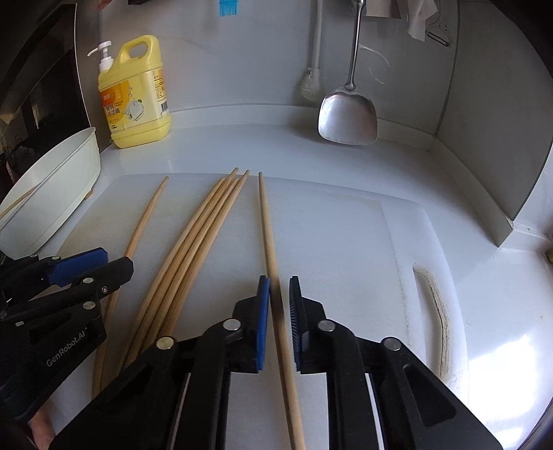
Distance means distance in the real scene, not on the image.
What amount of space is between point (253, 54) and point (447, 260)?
414mm

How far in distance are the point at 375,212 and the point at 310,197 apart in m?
0.064

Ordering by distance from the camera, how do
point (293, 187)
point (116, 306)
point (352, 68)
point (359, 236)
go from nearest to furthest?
point (116, 306), point (359, 236), point (293, 187), point (352, 68)

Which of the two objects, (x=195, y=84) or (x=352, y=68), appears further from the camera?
(x=195, y=84)

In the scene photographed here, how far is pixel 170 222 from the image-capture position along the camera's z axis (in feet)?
0.553

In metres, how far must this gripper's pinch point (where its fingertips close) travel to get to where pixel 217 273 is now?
0.044

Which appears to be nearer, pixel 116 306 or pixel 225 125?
pixel 116 306

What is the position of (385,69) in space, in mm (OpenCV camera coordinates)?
(193, -299, 256)

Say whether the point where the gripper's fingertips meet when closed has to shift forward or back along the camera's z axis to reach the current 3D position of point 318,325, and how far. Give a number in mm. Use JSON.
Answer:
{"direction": "back", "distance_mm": 52}

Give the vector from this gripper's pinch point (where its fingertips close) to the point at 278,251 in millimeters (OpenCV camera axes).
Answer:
(-1, -25, 22)

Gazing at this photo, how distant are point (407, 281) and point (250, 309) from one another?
0.118 meters

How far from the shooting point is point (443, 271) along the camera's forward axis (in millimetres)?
141

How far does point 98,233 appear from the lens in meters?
0.159

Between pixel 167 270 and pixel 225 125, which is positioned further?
pixel 225 125

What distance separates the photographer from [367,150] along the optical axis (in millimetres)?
298

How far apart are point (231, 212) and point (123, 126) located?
0.331 meters

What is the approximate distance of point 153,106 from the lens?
0.274 metres

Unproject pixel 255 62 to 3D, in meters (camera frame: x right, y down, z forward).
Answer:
(-0.040, -0.305, 0.282)

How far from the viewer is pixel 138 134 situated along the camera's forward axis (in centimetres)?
30.4

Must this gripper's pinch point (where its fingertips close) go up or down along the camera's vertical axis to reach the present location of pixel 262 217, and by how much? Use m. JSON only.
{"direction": "up", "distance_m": 0.052}

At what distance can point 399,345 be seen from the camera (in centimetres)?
6.1

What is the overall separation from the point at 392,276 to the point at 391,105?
0.351m

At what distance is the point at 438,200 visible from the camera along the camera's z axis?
22.5 cm

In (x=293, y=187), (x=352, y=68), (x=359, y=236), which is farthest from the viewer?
(x=352, y=68)

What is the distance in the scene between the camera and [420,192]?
0.756 ft

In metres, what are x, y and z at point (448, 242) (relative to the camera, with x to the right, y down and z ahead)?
(0.184, 0.006, 0.175)
